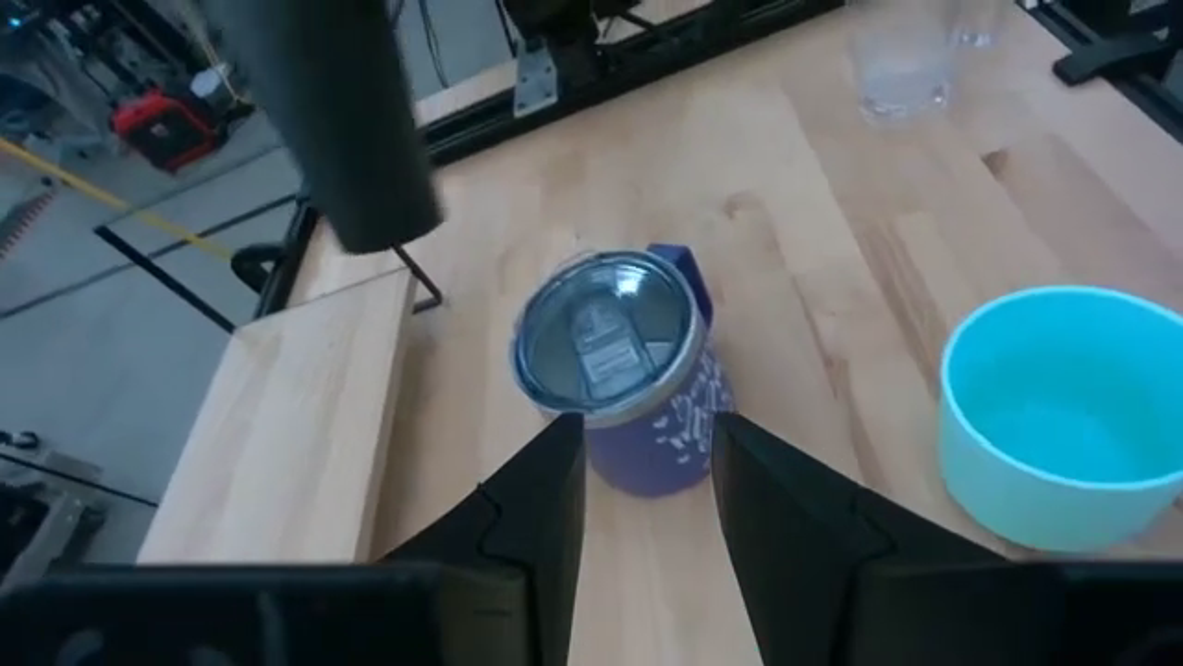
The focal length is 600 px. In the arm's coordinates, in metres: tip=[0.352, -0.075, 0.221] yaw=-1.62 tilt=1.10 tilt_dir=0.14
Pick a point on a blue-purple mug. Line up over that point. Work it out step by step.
Blue-purple mug: pixel (620, 361)
Where the gripper would land: below the picture
Gap right in the picture ≈ -0.045 m
Gap up in the picture ≈ 0.124 m
Picture right, in the arm's axes = (cos(yaw), sin(yaw)) = (cos(-1.62), sin(-1.62)) = (-0.049, -0.999)
Picture up, in the arm's axes = (-sin(yaw), cos(yaw)) = (0.999, -0.049)
Move = gap right × picture right + gap up × picture up = -0.045 × (-0.049, -0.999) + 0.124 × (0.999, -0.049) = (0.126, 0.039) m
New position = tip + move = (0.352, -0.075) + (0.126, 0.039) = (0.478, -0.036) m
Distance to move = √(0.126² + 0.039²) = 0.132 m
Already lined up (within 0.02 m)? 0.132 ≥ 0.02, so no
